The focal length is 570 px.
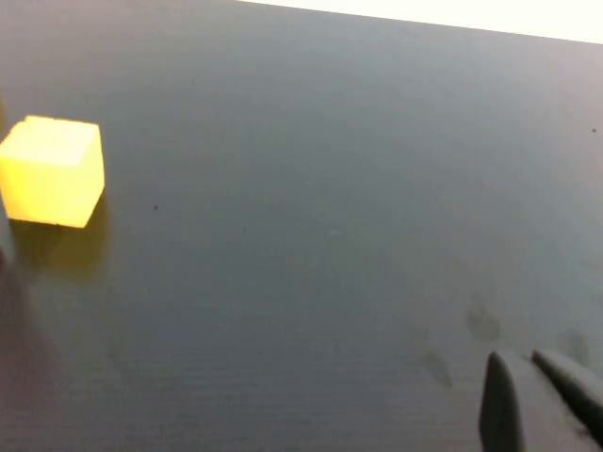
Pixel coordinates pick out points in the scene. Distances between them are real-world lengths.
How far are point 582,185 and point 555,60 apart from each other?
216 millimetres

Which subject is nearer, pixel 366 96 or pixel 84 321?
pixel 84 321

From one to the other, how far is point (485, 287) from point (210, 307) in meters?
0.145

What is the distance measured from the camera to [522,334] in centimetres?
28.0

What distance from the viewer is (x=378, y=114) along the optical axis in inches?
16.44

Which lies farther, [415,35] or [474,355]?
[415,35]

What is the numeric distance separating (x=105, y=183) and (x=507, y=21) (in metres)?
0.487

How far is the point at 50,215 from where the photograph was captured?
0.915ft

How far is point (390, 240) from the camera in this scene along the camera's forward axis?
12.41 inches

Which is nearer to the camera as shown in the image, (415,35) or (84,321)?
(84,321)

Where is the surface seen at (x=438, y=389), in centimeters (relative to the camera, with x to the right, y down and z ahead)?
(6.3, 6.8, 24.8)

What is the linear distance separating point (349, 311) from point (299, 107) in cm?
18.5

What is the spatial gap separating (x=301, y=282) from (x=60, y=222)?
0.122m

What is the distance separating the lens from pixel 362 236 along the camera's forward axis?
0.313 meters

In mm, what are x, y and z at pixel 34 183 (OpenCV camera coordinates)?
(-121, -23, 267)

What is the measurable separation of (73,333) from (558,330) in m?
0.228

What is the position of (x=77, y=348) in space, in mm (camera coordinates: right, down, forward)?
(-87, 47, 232)

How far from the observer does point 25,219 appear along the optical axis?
0.280 metres

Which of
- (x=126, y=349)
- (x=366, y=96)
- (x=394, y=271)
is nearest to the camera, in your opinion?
(x=126, y=349)

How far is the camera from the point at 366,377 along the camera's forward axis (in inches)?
9.68

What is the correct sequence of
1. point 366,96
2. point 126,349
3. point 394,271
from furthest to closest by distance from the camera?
point 366,96
point 394,271
point 126,349

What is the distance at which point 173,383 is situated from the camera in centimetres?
22.8

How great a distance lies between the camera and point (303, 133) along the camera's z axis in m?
0.382
